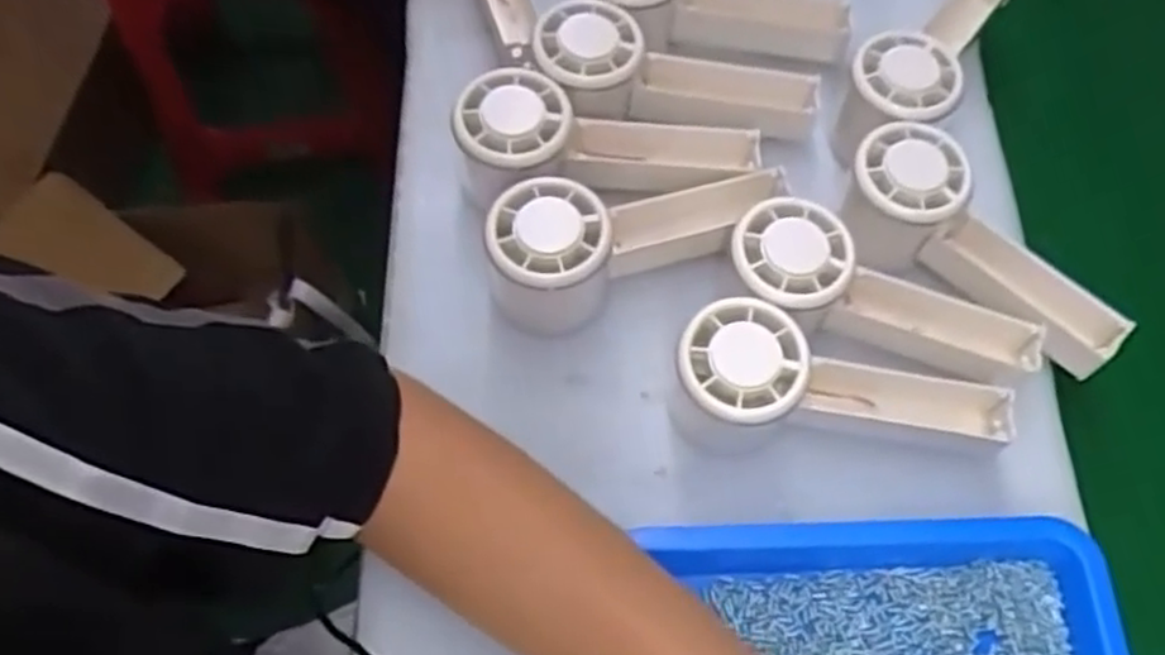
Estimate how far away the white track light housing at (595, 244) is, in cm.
45.7
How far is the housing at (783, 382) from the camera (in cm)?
42.4
